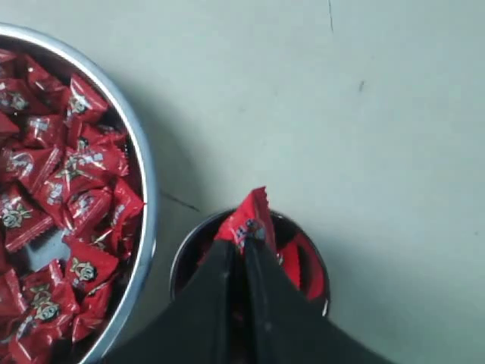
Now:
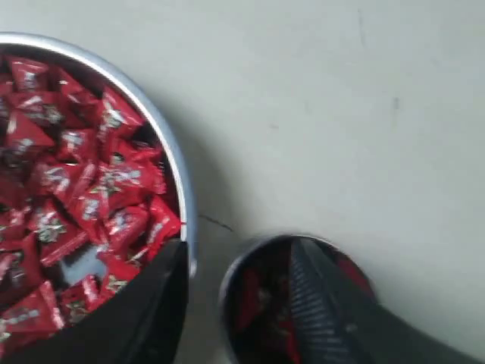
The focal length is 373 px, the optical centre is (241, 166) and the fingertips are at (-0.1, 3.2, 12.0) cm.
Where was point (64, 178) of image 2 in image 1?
[27, 163]
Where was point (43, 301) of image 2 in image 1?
[7, 287]
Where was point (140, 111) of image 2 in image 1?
[105, 96]
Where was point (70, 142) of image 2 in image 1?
[35, 128]
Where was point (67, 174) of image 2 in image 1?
[32, 159]
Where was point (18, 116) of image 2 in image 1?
out of view
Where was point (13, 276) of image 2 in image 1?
out of view
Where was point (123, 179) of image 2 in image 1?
[86, 162]
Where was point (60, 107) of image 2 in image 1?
[25, 94]
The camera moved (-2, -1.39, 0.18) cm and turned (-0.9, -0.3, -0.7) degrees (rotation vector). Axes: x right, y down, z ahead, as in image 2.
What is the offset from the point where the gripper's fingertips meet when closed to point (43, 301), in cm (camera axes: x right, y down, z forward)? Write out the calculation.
Match in image 1: (7, 287)
Lens distortion: small
With the camera's turn undone = (7, 287) rotated by (0.9, 0.3, 0.7) degrees = (9, 277)
Shift in x = 9 − 43 = -34 px
Pixels from centre = 9 − 241 = -232 px
Depth = (focal length × move right − pixels from centre × move ahead) ÷ shift = (373 × (-2) − (-232) × 0.18) ÷ (-34) = (-746 − (-41.76)) ÷ (-34) = -704.24 ÷ (-34) = 20.7 cm
Right of the camera = (x − centre x) × depth ÷ focal length = (43 − 241) × 20.7 ÷ 373 = -11.0 cm
Down from the camera = (y − centre y) × depth ÷ focal length = (301 − 166) × 20.7 ÷ 373 = 7.5 cm
Offset = (right, down, depth) − fingertips = (-11.0, 7.5, 20.7) − (-0.1, 3.2, 12.0) = (-10.9, 4.3, 8.7) cm
Would closing now pinch that exact spot? no
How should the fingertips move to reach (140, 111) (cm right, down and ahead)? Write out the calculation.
Match in image 1: (105, 96)
Lens distortion: small
With the camera's turn undone = (105, 96) rotated by (0.9, 0.3, 0.7) degrees = (108, 88)
Shift in x = 108 − 140 = -32 px
Pixels from centre = 108 − 241 = -133 px
Depth = (focal length × move right − pixels from centre × move ahead) ÷ shift = (373 × (-2) − (-133) × 0.18) ÷ (-32) = (-746 − (-23.94)) ÷ (-32) = -722.06 ÷ (-32) = 22.6 cm
Right of the camera = (x − centre x) × depth ÷ focal length = (140 − 241) × 22.6 ÷ 373 = -6.1 cm
Down from the camera = (y − centre y) × depth ÷ focal length = (111 − 166) × 22.6 ÷ 373 = -3.3 cm
Offset = (right, down, depth) − fingertips = (-6.1, -3.3, 22.6) − (-0.1, 3.2, 12.0) = (-6.0, -6.5, 10.6) cm
Would closing now pinch that exact spot? no
